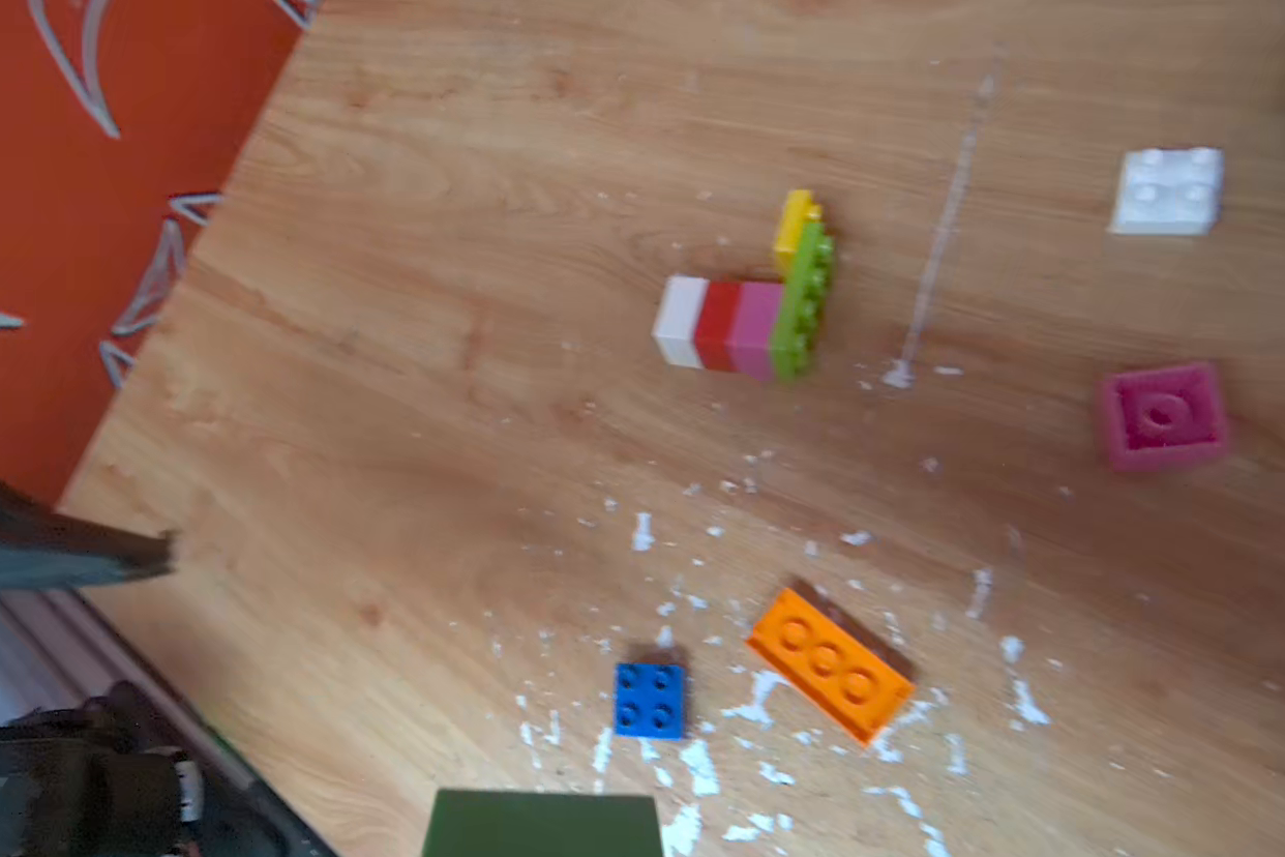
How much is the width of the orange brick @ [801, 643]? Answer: 31 millimetres
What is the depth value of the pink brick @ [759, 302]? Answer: 338 millimetres
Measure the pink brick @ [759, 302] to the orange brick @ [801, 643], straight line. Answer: 153 millimetres
